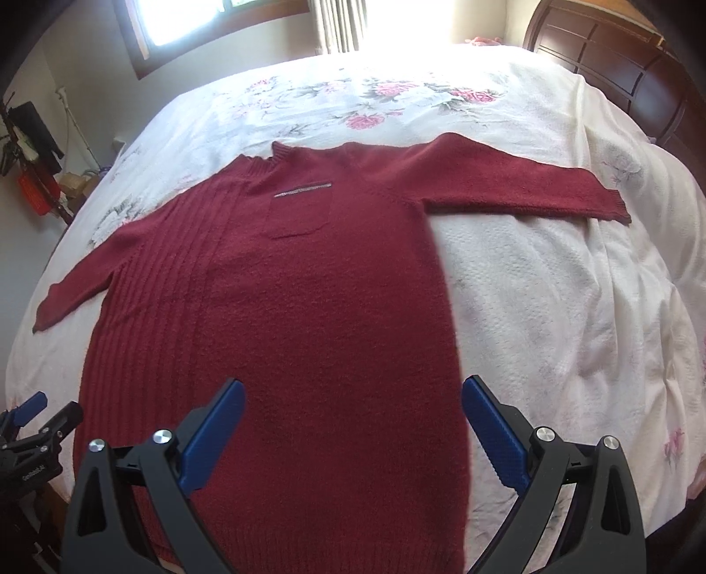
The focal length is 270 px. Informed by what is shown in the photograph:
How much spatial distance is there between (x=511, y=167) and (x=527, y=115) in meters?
0.294

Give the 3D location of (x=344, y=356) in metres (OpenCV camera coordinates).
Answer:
(-0.007, 0.046, 0.218)

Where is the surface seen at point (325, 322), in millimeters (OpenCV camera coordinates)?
(-25, 20, 235)

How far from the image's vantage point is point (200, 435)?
7.1cm

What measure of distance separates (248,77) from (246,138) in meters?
0.757

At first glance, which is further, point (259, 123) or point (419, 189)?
point (259, 123)

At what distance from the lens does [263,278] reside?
0.267m

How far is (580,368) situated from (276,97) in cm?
96.8

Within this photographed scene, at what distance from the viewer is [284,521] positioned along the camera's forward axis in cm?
15.7

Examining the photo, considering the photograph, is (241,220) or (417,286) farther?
(241,220)

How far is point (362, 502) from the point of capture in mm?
161

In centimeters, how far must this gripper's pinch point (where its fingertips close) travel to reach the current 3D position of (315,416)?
9.3

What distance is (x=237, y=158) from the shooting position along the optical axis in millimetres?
424

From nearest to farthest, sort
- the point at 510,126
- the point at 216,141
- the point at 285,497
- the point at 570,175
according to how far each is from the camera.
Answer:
1. the point at 285,497
2. the point at 570,175
3. the point at 510,126
4. the point at 216,141

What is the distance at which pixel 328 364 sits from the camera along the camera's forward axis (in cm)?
21.7

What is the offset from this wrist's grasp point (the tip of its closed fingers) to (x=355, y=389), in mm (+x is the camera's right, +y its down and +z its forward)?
(1, 33, 75)

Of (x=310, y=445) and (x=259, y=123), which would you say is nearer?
(x=310, y=445)

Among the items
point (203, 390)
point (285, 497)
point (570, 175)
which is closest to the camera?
point (285, 497)

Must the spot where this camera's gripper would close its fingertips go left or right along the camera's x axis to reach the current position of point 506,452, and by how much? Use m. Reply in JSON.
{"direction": "right", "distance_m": 0.050}

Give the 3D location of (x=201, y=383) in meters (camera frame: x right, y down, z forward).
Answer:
(-0.143, 0.078, 0.217)

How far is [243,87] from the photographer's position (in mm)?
793

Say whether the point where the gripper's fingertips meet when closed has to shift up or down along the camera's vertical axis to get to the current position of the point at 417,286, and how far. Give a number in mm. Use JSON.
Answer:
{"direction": "up", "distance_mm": 49}

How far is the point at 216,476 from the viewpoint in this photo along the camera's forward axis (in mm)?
176

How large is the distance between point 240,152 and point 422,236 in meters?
0.457

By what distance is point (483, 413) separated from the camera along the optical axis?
91mm

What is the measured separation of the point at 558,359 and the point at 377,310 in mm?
176

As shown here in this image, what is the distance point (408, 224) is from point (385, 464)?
0.751ft
